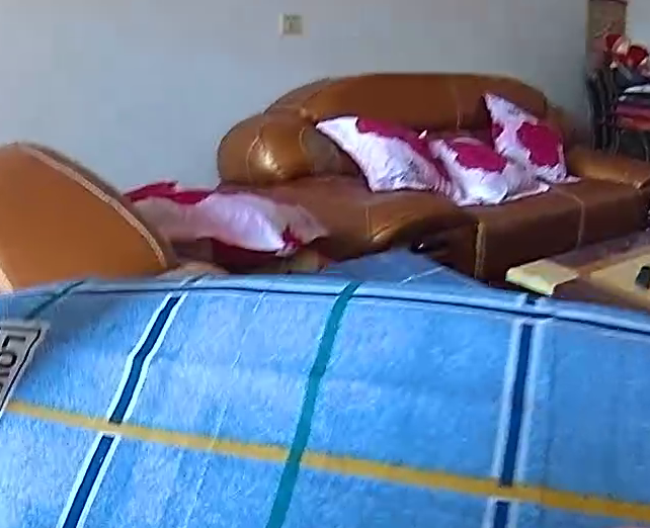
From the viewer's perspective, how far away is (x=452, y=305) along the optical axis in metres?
0.259

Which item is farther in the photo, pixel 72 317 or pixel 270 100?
pixel 270 100

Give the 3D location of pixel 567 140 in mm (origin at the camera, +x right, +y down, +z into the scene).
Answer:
(1293, -750, 3222)

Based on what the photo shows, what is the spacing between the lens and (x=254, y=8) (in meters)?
2.458

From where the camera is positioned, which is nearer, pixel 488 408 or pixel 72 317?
pixel 488 408

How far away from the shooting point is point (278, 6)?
2.523m

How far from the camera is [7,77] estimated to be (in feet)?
6.328

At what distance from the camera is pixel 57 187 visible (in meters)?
1.027

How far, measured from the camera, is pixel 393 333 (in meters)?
0.248

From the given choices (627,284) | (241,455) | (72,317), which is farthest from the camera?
(627,284)

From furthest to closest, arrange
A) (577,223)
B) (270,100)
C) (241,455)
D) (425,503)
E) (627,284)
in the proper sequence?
(270,100)
(577,223)
(627,284)
(241,455)
(425,503)

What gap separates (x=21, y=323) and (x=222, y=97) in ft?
7.557

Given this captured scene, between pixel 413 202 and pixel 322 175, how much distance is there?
432 mm

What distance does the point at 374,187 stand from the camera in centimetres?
210.1

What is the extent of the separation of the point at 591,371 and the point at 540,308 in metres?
0.037

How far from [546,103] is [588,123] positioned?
28.86 inches

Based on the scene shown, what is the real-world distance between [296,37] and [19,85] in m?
1.163

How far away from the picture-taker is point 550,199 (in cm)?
241.2

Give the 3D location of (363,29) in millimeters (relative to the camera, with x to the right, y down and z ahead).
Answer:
(173, -1128, 2804)

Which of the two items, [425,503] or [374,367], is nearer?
[425,503]

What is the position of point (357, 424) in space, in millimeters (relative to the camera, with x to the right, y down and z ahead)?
(12, 60, 226)

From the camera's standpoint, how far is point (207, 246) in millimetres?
1321

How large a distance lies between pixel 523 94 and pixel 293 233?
7.317 ft
